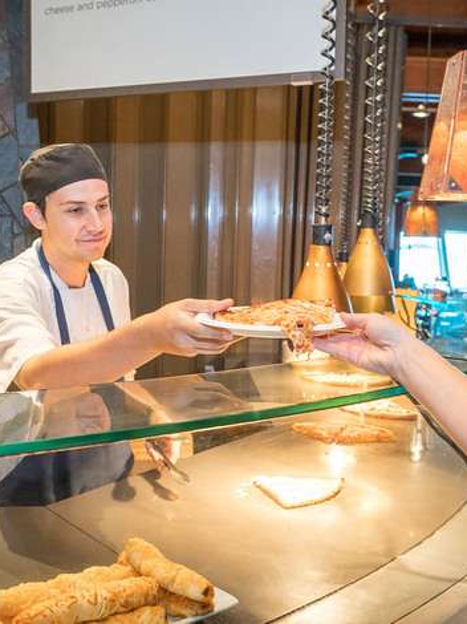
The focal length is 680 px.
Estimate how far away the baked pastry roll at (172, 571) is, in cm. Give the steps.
Edges: (125, 545), (213, 601)
Physical size ≈ 15.8 cm
Size in pixels = √((213 − 125)² + (601 − 545)²) = 104 px
Depth = focal length × physical size ÷ size in pixels = 680 × 15.8 ÷ 104 = 103.3 cm
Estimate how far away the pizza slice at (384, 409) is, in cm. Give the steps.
Edges: (341, 408), (418, 413)
Physical size ≈ 23.3 cm
Size in pixels = √((418 − 341)² + (413 − 408)²) = 77 px
Depth = focal length × physical size ÷ size in pixels = 680 × 23.3 ÷ 77 = 205.8 cm
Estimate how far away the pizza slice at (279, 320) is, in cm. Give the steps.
Edges: (212, 320), (344, 326)
Physical size ≈ 26.4 cm
Size in pixels = √((344 − 212)² + (326 − 320)²) = 132 px
Depth = focal length × physical size ÷ size in pixels = 680 × 26.4 ÷ 132 = 136.0 cm
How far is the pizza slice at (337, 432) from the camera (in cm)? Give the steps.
Edges: (296, 432), (393, 435)
Physical size ≈ 27.1 cm
Size in pixels = √((393 − 296)² + (435 − 432)²) = 97 px
Depth = focal length × physical size ÷ size in pixels = 680 × 27.1 ÷ 97 = 190.0 cm
